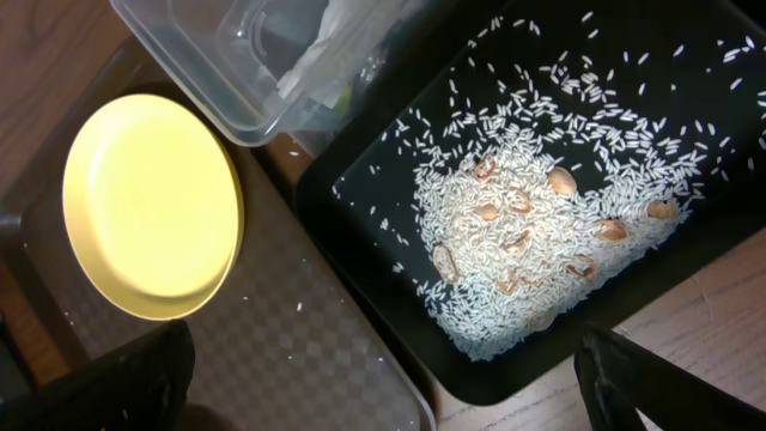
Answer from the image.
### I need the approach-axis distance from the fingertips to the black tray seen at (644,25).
6.7in

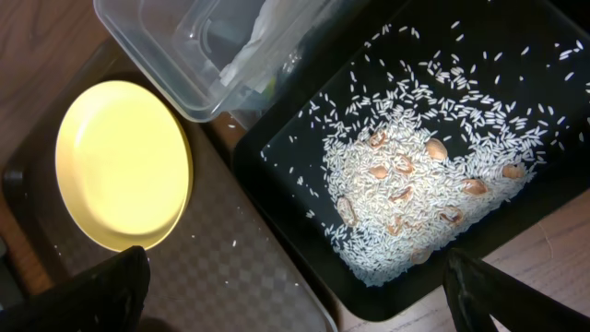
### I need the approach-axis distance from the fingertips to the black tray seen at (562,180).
4.7in

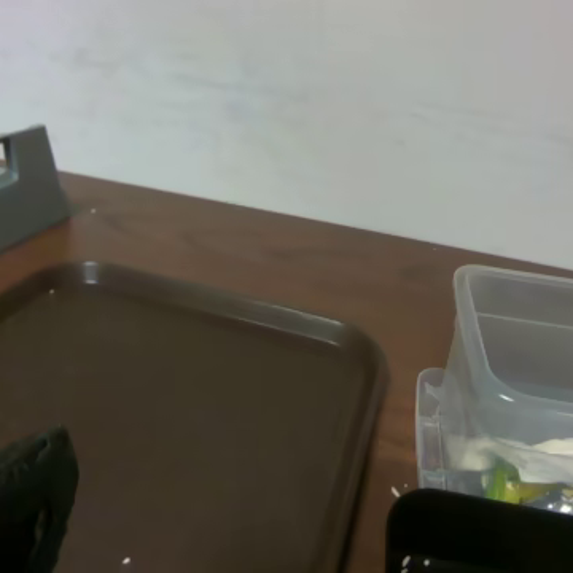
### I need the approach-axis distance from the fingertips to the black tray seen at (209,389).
8.6in

